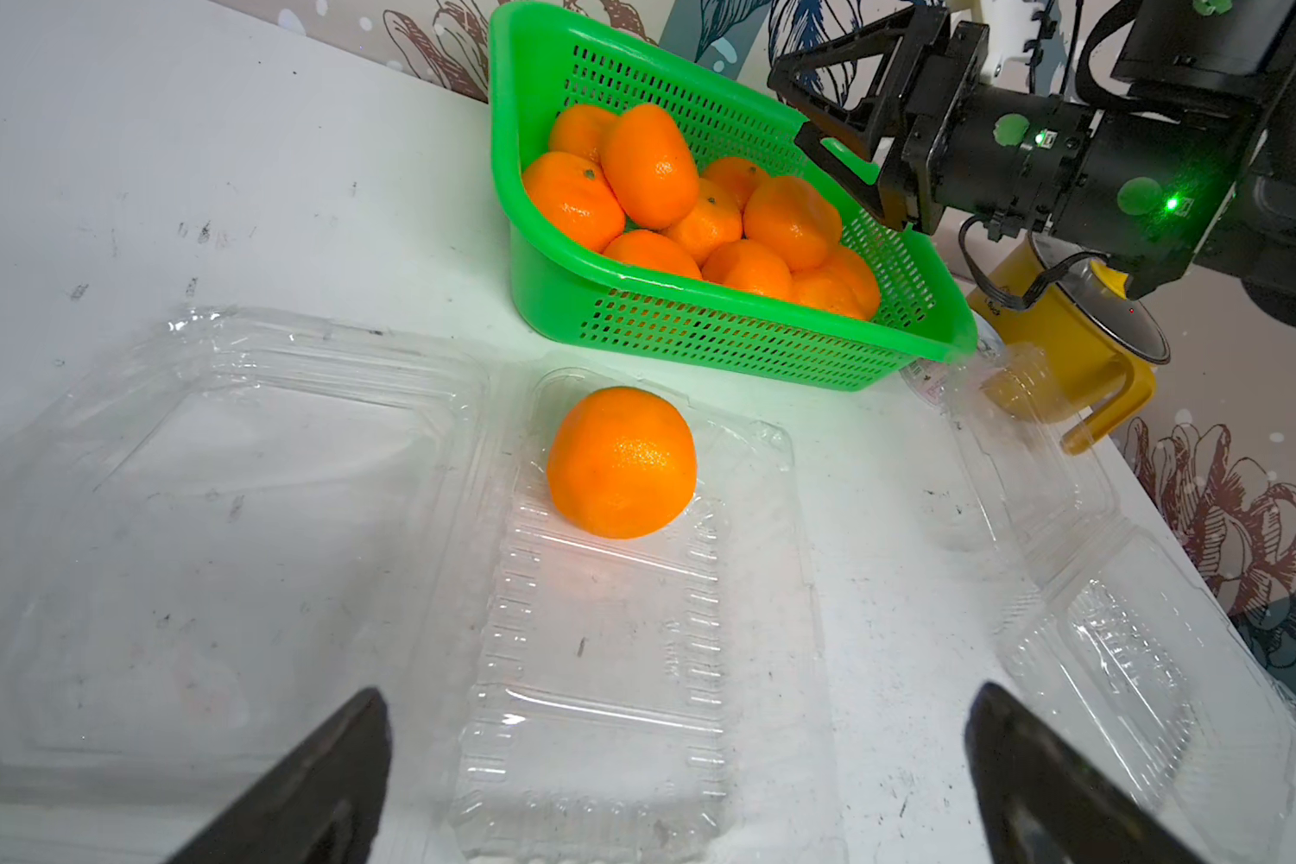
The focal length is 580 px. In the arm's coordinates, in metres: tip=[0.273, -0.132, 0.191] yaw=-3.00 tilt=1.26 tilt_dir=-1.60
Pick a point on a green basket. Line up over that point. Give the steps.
Green basket: pixel (801, 350)
Spot straight below the gripper: (445, 848)
Offset right in the picture ≈ 0.164 m
Offset up in the picture ≈ 0.265 m
Picture right, in the arm's axes = (cos(yaw), sin(yaw)) = (cos(-3.00), sin(-3.00)) = (-0.990, -0.141)
Picture up, in the arm's axes = (-sin(yaw), cos(yaw)) = (0.141, -0.990)
Move = offset right × picture right + offset up × picture up = 0.164 × (-0.990, -0.141) + 0.265 × (0.141, -0.990) = (-0.125, -0.285) m
Goal = tip + move = (0.273, -0.132) + (-0.125, -0.285) = (0.148, -0.417) m
Distance to move = √((-0.125)² + (-0.285)²) = 0.311 m
Already lined up (within 0.02 m)? 0.311 ≥ 0.02, so no
